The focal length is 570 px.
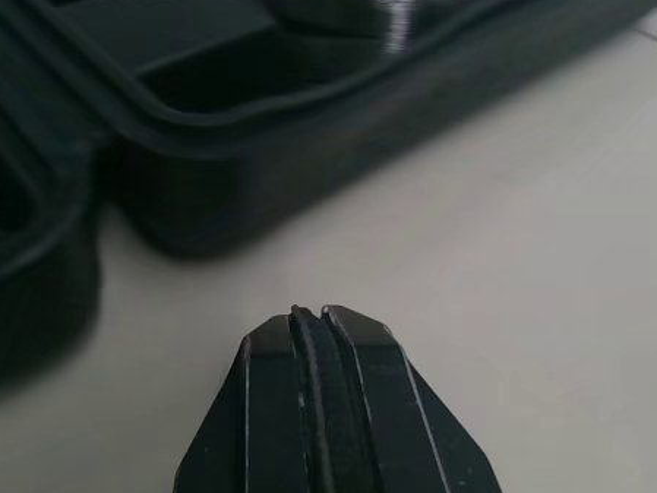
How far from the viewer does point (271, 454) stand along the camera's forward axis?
5.9 cm

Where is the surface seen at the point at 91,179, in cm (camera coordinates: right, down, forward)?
(-3.9, -1.1, 9.1)

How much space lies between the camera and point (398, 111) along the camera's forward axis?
0.118m

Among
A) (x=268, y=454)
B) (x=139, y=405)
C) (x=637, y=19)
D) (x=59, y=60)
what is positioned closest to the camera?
(x=268, y=454)

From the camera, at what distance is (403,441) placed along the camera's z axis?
0.062m

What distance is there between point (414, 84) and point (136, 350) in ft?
0.238

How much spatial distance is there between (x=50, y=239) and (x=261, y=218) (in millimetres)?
40

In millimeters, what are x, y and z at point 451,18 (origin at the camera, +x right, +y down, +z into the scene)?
(25, -48, 124)

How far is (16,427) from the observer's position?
82 millimetres

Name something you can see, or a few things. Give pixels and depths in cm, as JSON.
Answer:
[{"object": "table", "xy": [322, 253], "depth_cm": 11.4}]

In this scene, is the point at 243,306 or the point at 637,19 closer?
the point at 243,306

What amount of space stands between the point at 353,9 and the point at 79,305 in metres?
0.084

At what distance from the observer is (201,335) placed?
99 millimetres

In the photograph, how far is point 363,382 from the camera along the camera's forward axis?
6.8cm

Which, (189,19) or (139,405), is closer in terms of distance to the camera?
(139,405)

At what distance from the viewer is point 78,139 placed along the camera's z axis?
0.095m

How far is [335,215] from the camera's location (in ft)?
0.396

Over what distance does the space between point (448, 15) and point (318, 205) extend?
49 millimetres
